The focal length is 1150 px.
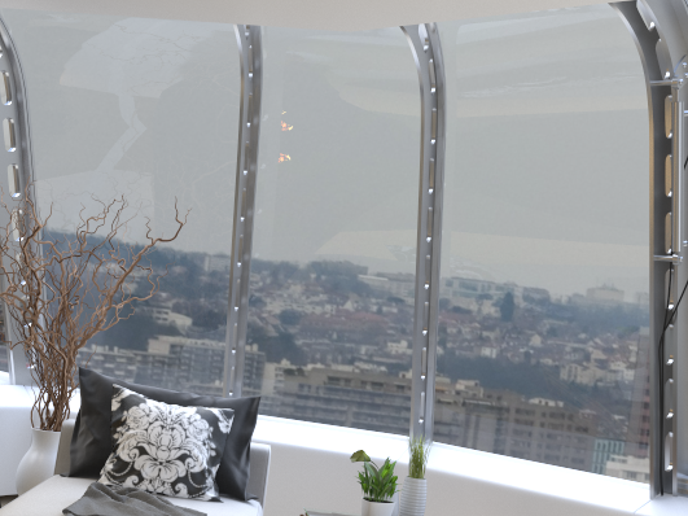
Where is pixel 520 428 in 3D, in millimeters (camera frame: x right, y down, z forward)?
(1069, 1040, 7043)

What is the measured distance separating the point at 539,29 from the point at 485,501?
2.63 m

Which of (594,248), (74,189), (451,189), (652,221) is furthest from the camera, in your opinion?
(74,189)

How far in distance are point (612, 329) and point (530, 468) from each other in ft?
3.08

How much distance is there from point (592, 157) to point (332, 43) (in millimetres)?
1669

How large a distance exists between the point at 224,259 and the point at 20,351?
61.3 inches

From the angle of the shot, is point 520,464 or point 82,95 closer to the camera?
point 520,464

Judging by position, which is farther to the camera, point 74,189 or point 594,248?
point 74,189

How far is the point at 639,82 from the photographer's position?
6.20 metres

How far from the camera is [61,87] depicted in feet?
24.4

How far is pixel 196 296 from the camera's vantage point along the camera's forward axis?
7.58m

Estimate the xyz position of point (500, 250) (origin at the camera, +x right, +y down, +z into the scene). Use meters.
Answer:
(0.93, -0.04, 6.94)

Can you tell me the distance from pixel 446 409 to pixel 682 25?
2792 mm

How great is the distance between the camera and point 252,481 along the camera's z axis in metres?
6.19

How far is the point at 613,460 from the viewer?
6664 millimetres

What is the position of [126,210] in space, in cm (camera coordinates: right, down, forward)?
(-144, -31, 753)

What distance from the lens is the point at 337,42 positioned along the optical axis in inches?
272

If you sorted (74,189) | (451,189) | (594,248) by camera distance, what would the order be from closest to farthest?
1. (594,248)
2. (451,189)
3. (74,189)

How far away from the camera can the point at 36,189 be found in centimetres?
761

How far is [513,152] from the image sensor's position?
6.79m

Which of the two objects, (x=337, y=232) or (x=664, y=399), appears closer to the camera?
(x=664, y=399)

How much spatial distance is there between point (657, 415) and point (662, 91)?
1.67 meters

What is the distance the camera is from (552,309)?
677cm
